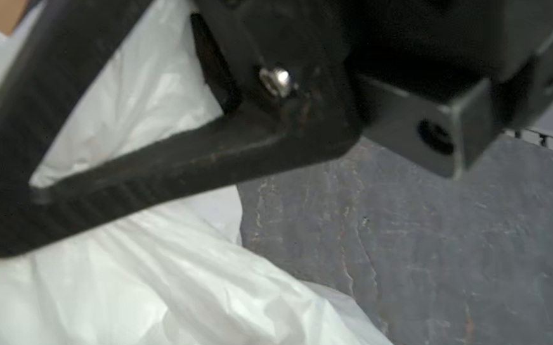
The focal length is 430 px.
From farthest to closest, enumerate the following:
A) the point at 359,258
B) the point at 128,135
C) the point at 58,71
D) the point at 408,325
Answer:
the point at 359,258
the point at 408,325
the point at 128,135
the point at 58,71

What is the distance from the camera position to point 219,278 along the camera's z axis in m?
0.10

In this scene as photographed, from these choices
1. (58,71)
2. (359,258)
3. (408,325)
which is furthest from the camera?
(359,258)

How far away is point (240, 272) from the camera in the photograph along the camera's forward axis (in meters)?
0.11

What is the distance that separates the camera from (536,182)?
46.8cm

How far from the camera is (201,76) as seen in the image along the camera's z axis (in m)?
0.10

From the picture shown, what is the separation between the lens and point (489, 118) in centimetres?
7.9

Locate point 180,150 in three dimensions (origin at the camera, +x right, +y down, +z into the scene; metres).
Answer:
(-0.020, -0.004, 0.088)

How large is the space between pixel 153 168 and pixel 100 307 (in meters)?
0.03

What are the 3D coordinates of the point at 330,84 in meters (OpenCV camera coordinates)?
(0.010, -0.016, 0.085)

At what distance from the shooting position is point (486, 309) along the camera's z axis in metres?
0.36

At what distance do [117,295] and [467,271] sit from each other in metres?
0.36

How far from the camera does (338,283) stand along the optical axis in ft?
1.19

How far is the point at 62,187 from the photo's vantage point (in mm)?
79

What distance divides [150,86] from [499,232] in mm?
413

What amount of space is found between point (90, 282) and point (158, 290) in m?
0.02

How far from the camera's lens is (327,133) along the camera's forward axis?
9.2 cm

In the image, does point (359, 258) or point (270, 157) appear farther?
point (359, 258)

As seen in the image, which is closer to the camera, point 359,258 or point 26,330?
point 26,330

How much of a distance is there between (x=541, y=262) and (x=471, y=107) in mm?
397

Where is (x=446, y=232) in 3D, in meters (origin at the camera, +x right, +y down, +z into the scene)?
(0.157, 0.052, 0.410)

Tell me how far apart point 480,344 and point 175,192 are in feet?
1.11

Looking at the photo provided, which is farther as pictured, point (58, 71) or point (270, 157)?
point (270, 157)
